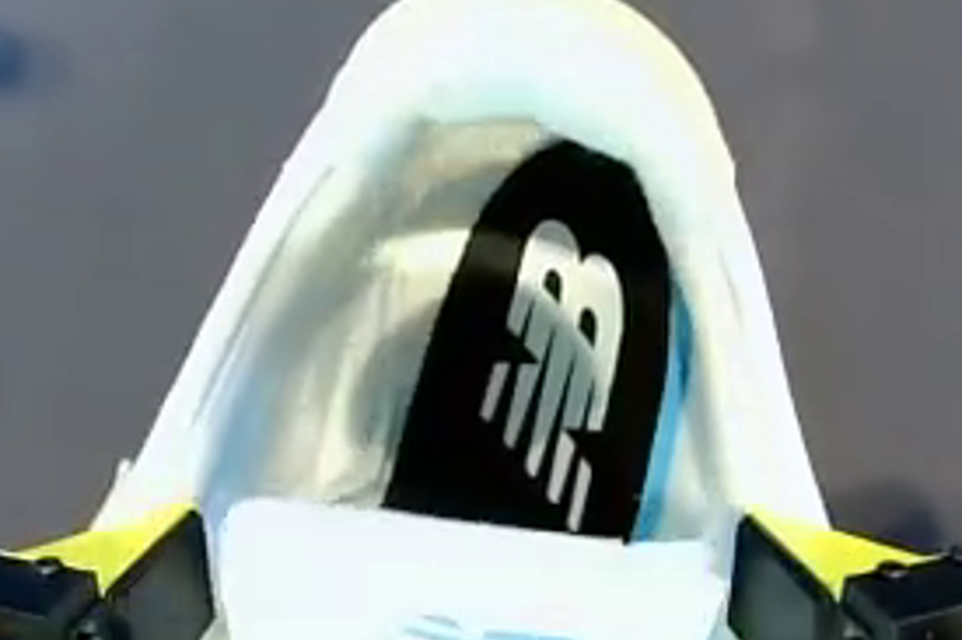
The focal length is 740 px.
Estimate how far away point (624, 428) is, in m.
0.14
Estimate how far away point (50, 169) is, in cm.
21.5
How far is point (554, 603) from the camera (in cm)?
8.7
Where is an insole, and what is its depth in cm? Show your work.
Position in the image: (529, 431)
Opposite edges: (439, 317), (664, 367)
Size in pixels = √((664 - 439)² + (367 - 317)²) = 230 px
True size ≈ 4.3 cm
Depth = focal length · true size / size in pixels = 740 · 4.3 / 230 = 13.8 cm
